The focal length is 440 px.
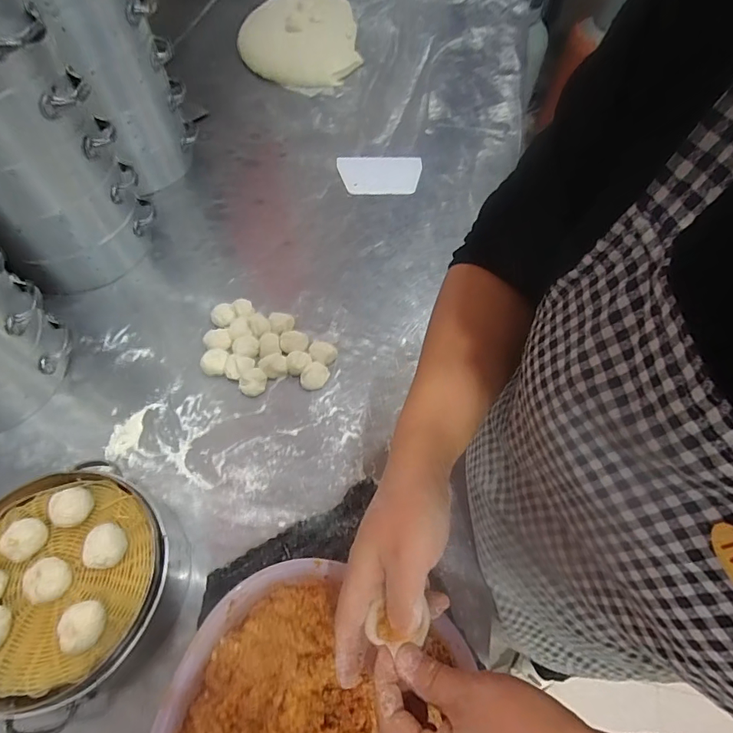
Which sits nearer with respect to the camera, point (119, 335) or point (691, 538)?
point (691, 538)

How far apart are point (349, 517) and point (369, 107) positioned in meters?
0.777

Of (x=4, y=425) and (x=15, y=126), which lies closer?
(x=15, y=126)

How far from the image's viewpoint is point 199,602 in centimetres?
45.2

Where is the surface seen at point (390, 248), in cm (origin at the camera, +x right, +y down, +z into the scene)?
(3.8, -18.4, 69.4)

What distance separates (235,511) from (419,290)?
1.280 ft

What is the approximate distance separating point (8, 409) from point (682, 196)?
26.29 inches

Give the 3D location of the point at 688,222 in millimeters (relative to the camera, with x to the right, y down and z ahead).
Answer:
(138, -62, 190)

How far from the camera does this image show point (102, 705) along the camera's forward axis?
42.2 cm

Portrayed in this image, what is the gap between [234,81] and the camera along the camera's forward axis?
0.922 metres

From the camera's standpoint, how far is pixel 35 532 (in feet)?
1.336

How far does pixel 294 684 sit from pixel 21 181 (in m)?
0.581

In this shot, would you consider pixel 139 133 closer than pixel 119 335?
No

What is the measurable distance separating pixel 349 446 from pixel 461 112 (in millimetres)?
736

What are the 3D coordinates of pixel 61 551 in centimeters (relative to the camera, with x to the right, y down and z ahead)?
(-28.8, 17.5, 41.8)

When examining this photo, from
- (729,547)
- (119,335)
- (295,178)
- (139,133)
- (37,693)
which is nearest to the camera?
(729,547)

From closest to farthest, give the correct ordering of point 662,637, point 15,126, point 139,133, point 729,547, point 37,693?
point 729,547 → point 662,637 → point 37,693 → point 15,126 → point 139,133

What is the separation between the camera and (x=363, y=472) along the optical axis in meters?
0.516

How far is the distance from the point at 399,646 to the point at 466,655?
0.098 metres

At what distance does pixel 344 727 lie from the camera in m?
0.347

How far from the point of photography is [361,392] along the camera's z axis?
22.36 inches

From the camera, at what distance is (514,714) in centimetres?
23.1

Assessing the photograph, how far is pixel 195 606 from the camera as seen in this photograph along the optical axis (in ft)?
1.472
